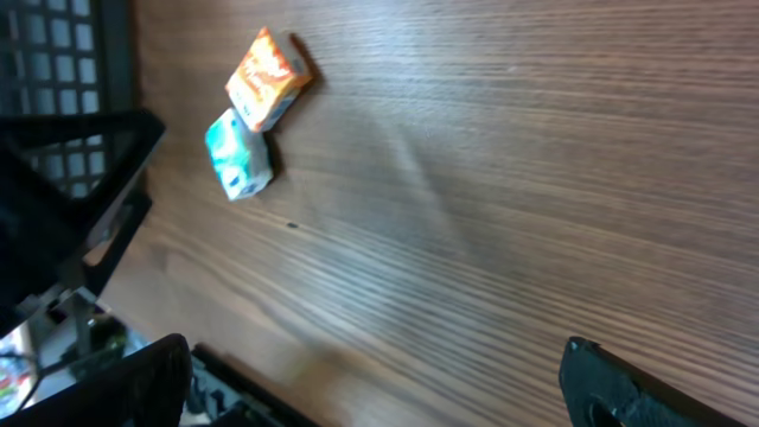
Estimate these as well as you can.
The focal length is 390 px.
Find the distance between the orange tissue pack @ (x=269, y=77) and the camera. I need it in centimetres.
30.8 cm
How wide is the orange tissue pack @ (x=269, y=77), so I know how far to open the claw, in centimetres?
5.2 cm
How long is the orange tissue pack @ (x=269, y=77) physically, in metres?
0.076 m
